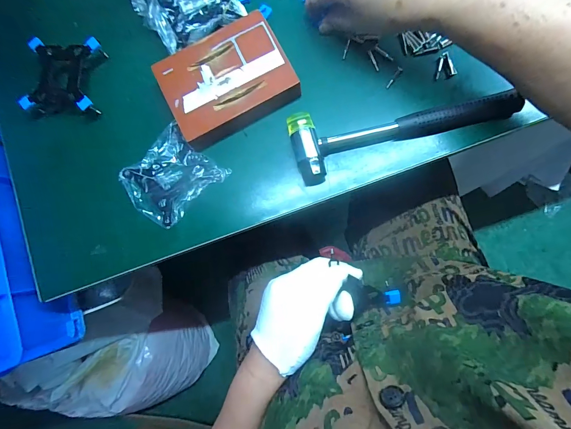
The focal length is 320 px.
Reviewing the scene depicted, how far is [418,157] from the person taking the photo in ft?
1.147

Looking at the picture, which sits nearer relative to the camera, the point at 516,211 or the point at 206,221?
the point at 206,221

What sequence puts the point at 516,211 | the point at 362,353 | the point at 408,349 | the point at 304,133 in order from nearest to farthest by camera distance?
the point at 408,349
the point at 362,353
the point at 304,133
the point at 516,211

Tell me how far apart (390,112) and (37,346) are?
1.613 ft

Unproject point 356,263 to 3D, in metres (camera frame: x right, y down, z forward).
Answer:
(0.100, 0.068, 0.442)

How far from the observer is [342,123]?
0.361m

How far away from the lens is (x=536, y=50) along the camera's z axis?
250mm

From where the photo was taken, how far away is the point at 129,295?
2.479 ft

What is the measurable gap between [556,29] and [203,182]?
34.1 centimetres

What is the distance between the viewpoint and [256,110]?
1.163ft

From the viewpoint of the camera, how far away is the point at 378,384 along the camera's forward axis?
0.769 feet

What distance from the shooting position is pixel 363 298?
33.1 cm

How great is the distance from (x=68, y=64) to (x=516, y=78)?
477 millimetres

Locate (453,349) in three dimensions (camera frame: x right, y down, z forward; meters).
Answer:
(0.112, 0.090, 0.212)

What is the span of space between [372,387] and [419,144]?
9.80 inches

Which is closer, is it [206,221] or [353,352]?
[353,352]

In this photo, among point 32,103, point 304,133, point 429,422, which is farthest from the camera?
point 32,103

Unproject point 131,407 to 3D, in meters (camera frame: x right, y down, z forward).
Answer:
(-0.394, 0.493, 0.809)

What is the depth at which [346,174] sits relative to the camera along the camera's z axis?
353 mm

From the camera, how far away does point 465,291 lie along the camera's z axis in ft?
0.835

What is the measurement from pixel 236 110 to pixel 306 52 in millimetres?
110

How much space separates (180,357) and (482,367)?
3.033ft

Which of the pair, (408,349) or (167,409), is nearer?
(408,349)
